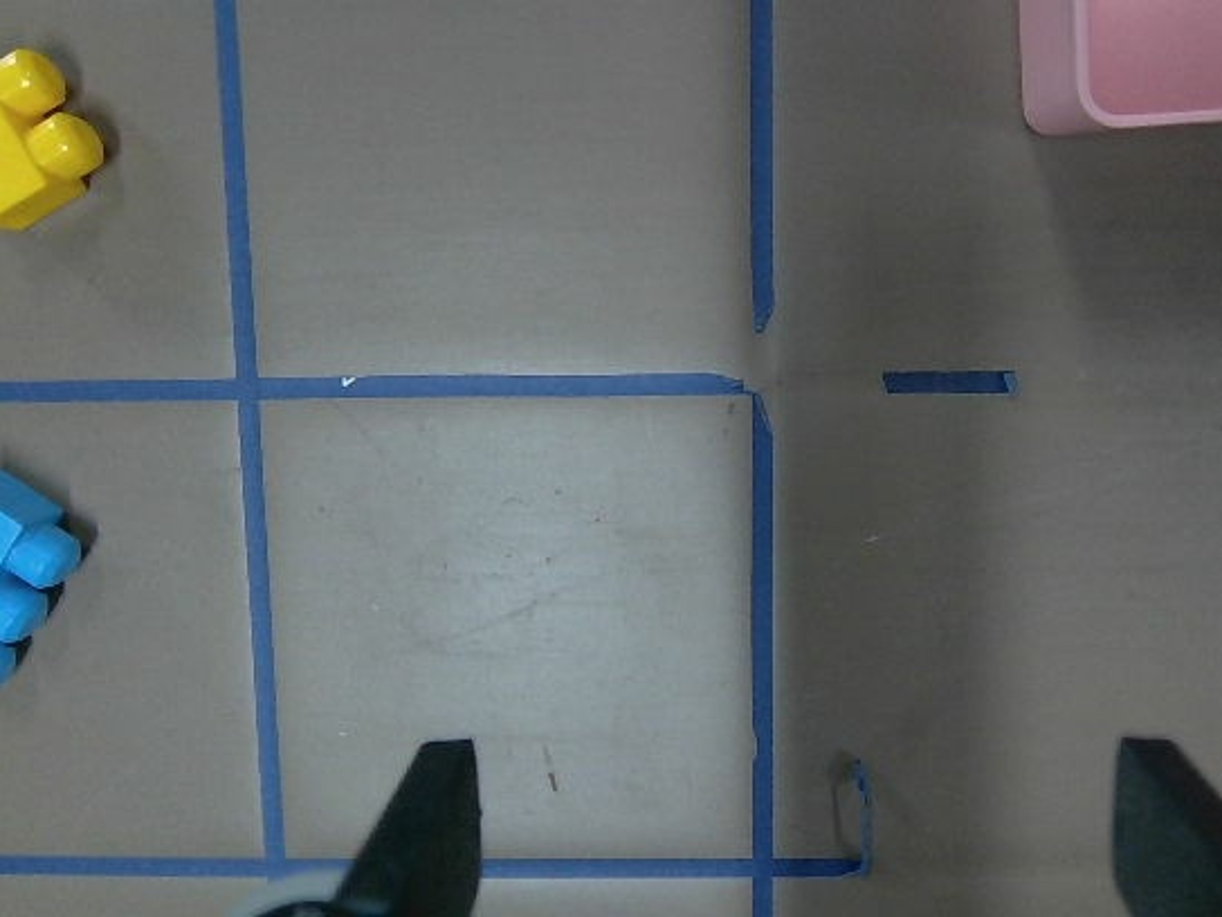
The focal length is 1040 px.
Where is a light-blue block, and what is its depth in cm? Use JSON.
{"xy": [21, 603], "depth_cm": 47.7}
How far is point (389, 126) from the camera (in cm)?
47.4
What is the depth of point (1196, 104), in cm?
46.5
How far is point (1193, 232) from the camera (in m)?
0.474
